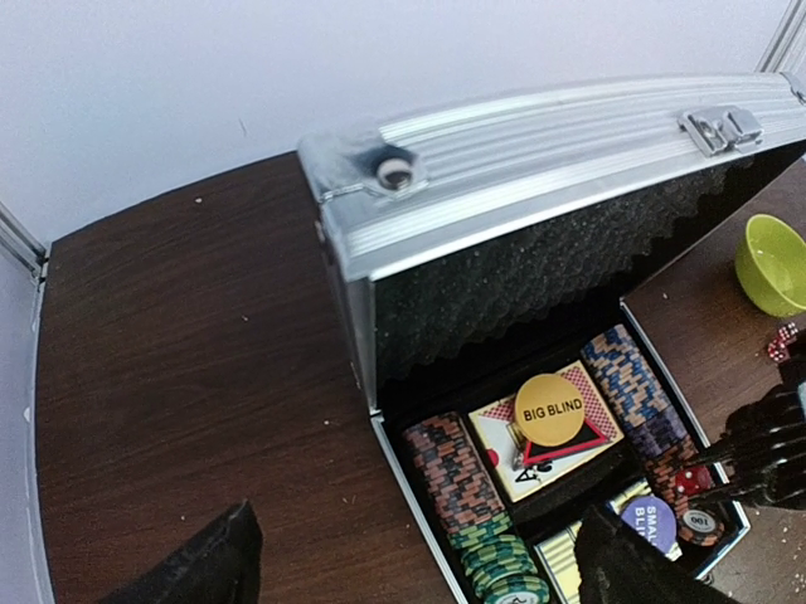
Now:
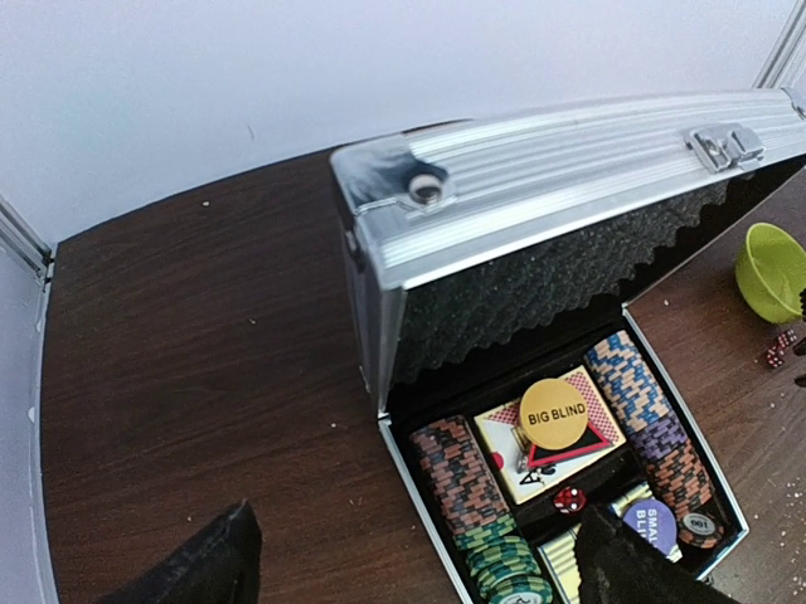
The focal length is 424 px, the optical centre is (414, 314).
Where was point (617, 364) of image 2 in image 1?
[615, 358]
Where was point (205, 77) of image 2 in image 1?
[196, 73]
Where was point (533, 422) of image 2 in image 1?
[528, 418]
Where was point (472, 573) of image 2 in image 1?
[467, 572]
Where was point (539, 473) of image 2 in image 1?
[535, 470]
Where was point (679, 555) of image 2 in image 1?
[678, 553]
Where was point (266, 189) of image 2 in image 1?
[259, 185]
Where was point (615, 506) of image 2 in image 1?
[613, 503]
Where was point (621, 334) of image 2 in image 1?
[619, 327]
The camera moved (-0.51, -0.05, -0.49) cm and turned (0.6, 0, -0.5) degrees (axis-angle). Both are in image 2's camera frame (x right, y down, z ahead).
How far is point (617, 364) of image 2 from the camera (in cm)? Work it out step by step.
Match in image 1: (615, 358)
Lens distortion: too large to triangulate
Depth ~ 27.2 cm
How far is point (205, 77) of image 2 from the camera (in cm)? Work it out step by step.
Match in image 1: (196, 73)
Lens distortion: too large to triangulate
Depth ~ 31.8 cm
